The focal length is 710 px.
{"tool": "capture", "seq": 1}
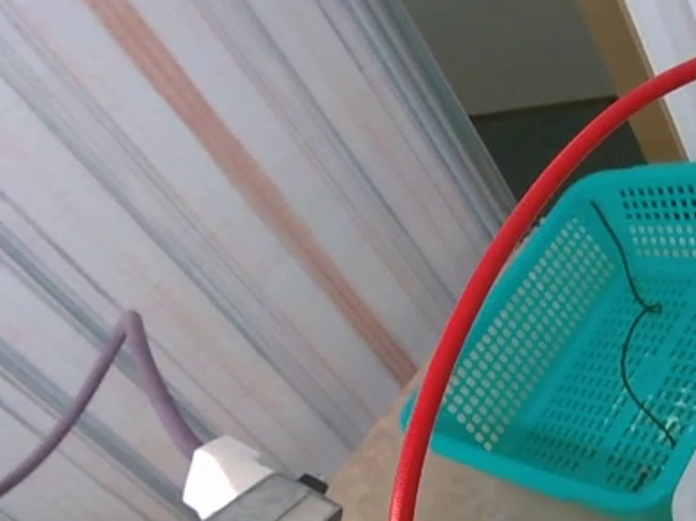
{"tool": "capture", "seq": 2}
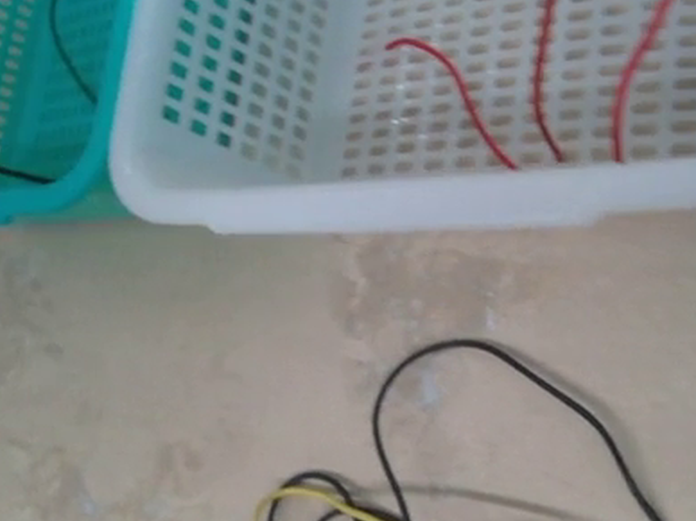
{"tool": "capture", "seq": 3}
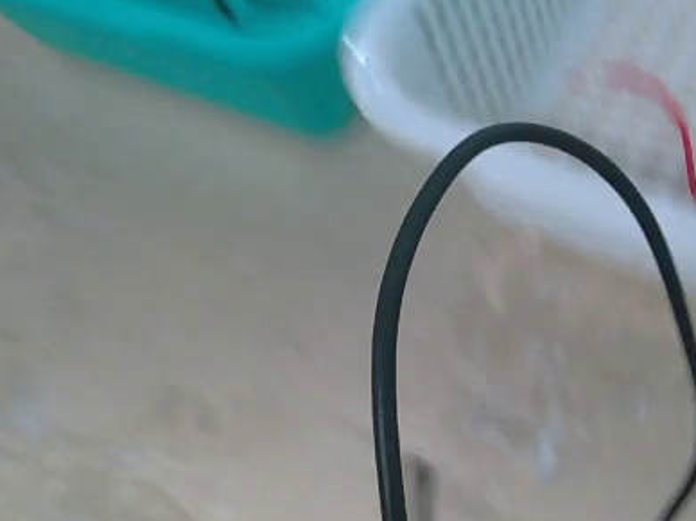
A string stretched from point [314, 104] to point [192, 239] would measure 9 centimeters.
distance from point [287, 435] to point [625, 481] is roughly 13 centimeters
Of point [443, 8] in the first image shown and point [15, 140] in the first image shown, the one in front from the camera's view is point [15, 140] in the first image shown.
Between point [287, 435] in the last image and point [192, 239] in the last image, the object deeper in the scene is point [192, 239] in the last image.
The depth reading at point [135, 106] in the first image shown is 72 centimeters.
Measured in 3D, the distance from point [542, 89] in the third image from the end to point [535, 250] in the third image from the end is 246 centimeters.
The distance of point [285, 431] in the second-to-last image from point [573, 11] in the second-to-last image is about 24 centimeters.
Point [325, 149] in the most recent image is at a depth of 35 centimeters.
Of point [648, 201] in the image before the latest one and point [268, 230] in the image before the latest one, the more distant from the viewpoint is point [268, 230] in the image before the latest one.
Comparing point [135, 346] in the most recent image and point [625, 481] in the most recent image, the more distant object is point [135, 346] in the most recent image.
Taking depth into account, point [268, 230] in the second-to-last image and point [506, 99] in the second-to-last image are 14 centimeters apart.
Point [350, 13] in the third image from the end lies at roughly 84 centimeters from the camera.
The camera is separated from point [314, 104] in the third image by 31 centimeters.
